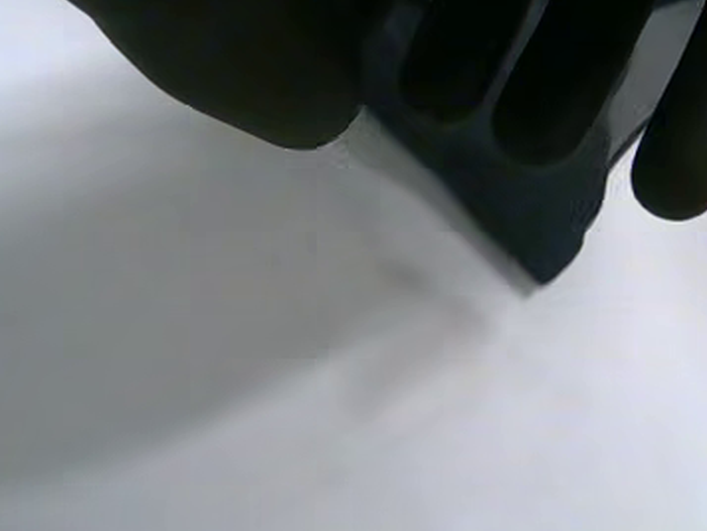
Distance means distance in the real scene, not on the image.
pixel (236, 383) / pixel (103, 306) distance: 3.3 centimeters.
pixel (379, 153) / pixel (20, 203) distance: 10.2 centimeters.
pixel (567, 421) / pixel (72, 187) distance: 15.2 centimeters.
pixel (236, 383) range from camera: 18.3 centimeters.
camera-to-pixel (169, 216) distance: 19.0 centimeters.
pixel (103, 306) camera depth: 17.4 centimeters.
